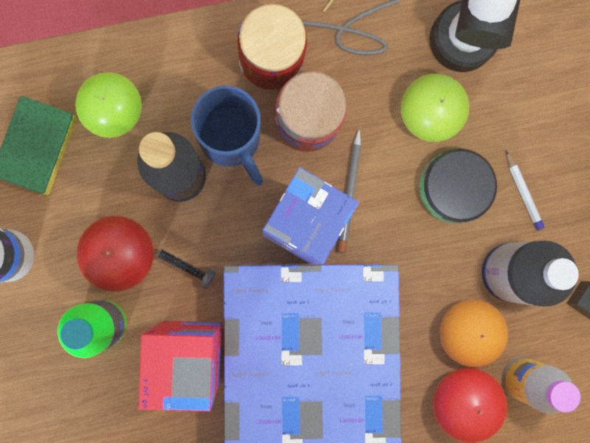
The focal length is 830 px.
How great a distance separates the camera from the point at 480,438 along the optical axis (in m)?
0.911

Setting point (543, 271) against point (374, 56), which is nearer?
point (543, 271)

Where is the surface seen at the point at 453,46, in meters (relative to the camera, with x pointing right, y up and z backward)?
(0.182, 0.200, -0.958)

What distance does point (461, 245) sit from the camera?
3.223 feet

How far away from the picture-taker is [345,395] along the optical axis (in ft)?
2.983

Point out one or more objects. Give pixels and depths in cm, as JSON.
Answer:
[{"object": "bottle", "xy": [530, 272], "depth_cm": 84.4}, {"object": "pen", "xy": [350, 189], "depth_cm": 96.9}, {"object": "jar", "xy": [271, 46], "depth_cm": 88.4}, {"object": "pencil", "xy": [525, 193], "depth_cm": 97.9}]

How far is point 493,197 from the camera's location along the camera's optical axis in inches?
37.47

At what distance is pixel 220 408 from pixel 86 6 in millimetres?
1184

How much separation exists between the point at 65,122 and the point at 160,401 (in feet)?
1.160

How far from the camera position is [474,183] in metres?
0.951

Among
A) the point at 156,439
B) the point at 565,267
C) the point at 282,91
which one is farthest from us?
the point at 156,439

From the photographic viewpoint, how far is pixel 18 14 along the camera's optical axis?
6.030ft

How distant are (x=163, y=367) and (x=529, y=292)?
0.375m

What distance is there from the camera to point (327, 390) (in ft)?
2.981

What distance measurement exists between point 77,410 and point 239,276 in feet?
0.810

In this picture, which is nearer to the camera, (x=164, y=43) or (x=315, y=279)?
(x=315, y=279)

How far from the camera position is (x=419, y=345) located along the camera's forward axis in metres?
0.974

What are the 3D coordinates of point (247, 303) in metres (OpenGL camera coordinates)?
(-0.052, -0.090, -0.909)
